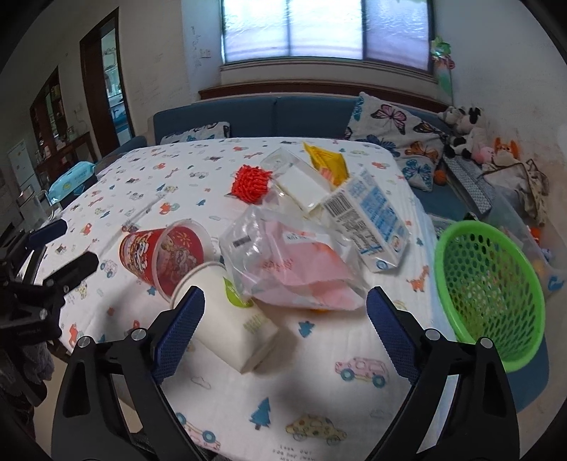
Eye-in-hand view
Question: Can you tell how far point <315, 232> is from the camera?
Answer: Its depth is about 206 millimeters.

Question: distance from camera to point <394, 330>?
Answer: About 77 millimeters.

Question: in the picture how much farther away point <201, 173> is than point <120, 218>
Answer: Around 106 millimeters, I think.

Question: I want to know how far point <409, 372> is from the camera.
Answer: Point <409, 372> sits about 58 millimeters away.

